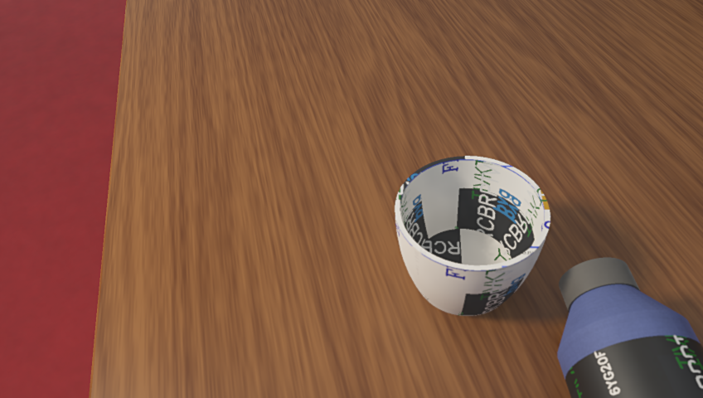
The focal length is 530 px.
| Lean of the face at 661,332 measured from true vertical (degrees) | 82 |
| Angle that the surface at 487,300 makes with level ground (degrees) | 79 |
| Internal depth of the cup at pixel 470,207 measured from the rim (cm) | 5 |
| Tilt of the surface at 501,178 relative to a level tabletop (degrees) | 87 |
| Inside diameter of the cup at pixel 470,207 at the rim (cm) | 6 |
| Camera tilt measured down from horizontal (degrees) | 47 |
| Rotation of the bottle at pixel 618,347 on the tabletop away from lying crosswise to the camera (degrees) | 87 |
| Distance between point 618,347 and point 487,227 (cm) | 10 |
